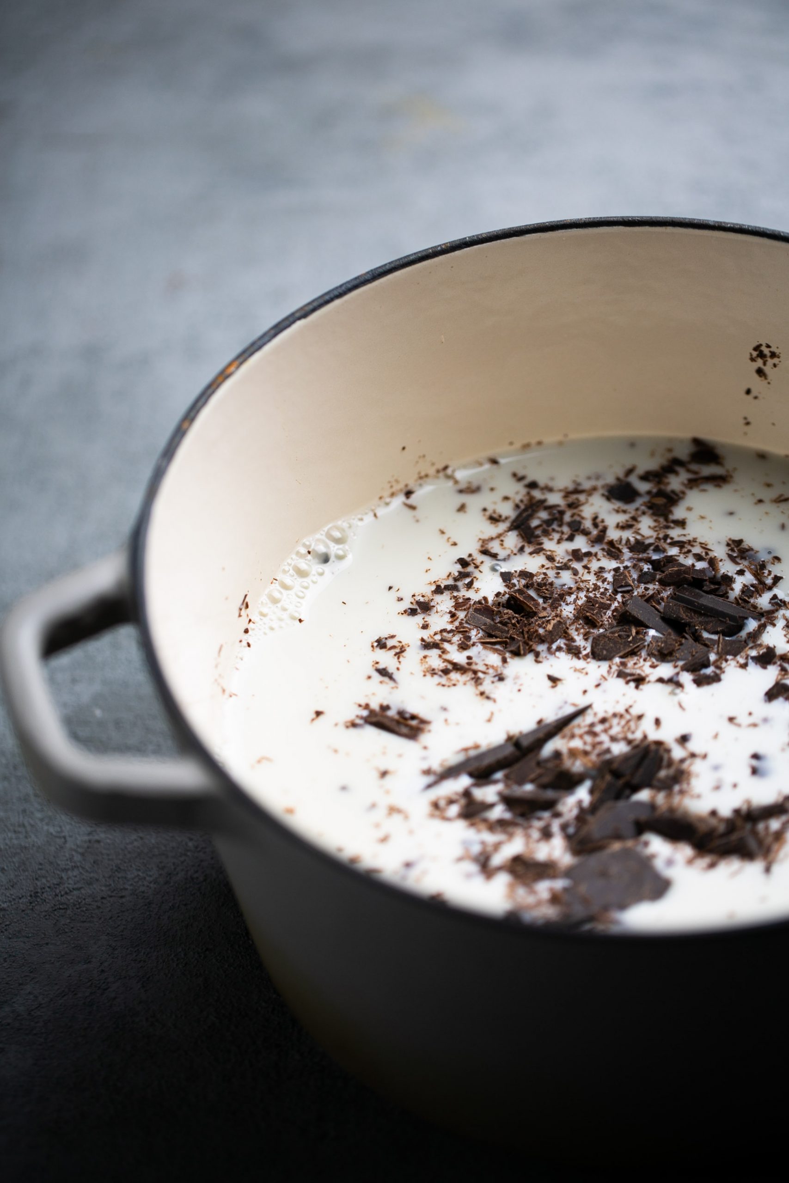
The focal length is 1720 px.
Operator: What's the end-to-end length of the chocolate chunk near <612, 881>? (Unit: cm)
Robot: 2.5 cm.
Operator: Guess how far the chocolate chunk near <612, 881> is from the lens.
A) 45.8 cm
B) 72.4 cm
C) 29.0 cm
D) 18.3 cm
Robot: A
